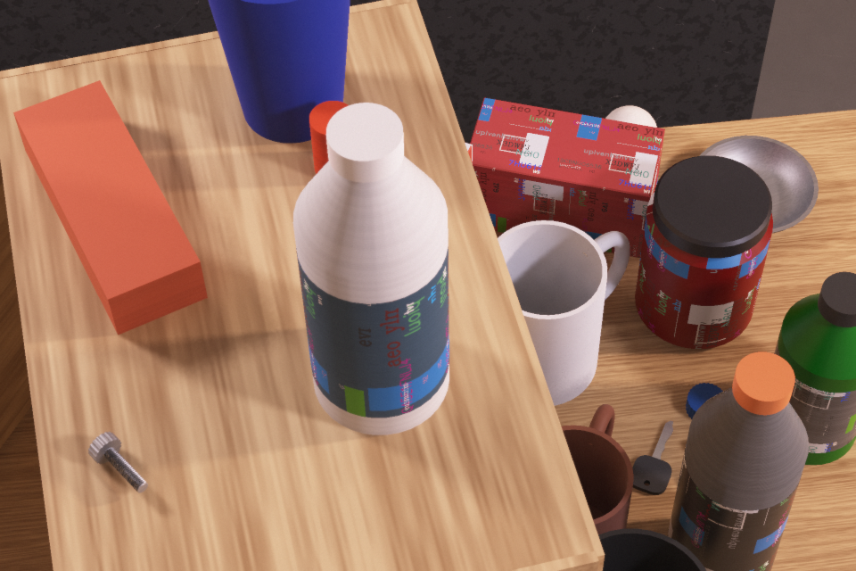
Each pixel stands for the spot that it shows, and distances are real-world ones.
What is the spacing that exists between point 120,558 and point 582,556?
0.203 m

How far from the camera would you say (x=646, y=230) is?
42.49 inches

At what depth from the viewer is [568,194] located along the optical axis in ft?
3.739

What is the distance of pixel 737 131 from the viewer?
124.2cm

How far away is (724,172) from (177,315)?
397mm

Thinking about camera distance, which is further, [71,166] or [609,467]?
[609,467]

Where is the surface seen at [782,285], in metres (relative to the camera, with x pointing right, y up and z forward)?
(0.238, 0.000, 1.161)

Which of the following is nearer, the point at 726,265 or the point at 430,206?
the point at 430,206

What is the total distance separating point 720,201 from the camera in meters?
1.060

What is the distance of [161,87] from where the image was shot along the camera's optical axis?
922 millimetres

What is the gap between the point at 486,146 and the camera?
1.148 metres

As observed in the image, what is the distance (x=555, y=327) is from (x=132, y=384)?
1.025 feet

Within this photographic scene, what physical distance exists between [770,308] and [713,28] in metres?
0.552

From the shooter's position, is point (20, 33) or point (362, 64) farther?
point (20, 33)

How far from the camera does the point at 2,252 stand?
3.306 feet

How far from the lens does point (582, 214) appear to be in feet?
3.784

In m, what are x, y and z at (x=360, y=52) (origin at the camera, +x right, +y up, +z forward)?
(-0.036, 0.126, 0.935)

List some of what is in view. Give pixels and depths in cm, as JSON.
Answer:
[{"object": "box", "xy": [565, 169], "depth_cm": 113.6}, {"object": "key", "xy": [654, 467], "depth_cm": 107.7}]
